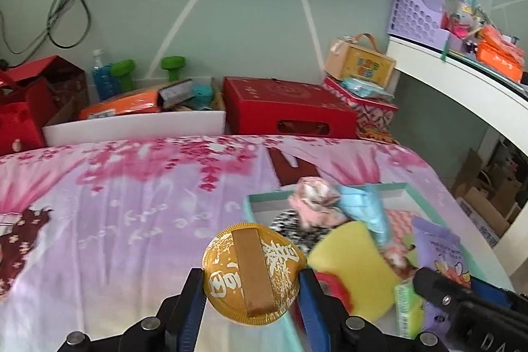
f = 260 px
Question: Which way should someone move the blue cloth located at <366, 207> so it appears centred left-to-right in the photo, with the camera unchanged?
Answer: Left

Question: Which side of the image would the blue cloth located at <366, 207> move toward on its way to the round gold foil packet located at <252, 273>, the left or the right?
Answer: Left

Question: How far should the yellow sponge located at <355, 277> move left/right, up/down and forward/back, in the camera's frame, to reach where the round gold foil packet located at <252, 273> is? (in centimetres)
Answer: 9.9cm left, then 3.5cm up, then 11.0cm back

Question: would the round gold foil packet located at <252, 273> travel farther from the camera or closer to it on its way to the red box located at <288, 106>?
Answer: Farther

Question: The blue cloth located at <366, 207> stays put; to reach it, must the red box located at <288, 106> move farther from the camera or closer to it?
Answer: Closer

Question: Relative to the round gold foil packet located at <252, 273>, is the blue cloth located at <366, 207> up or down in the image?
Answer: Up

Question: Is the round gold foil packet located at <252, 273> less than 6.6cm wide from edge to edge? Answer yes or no.
Answer: Yes

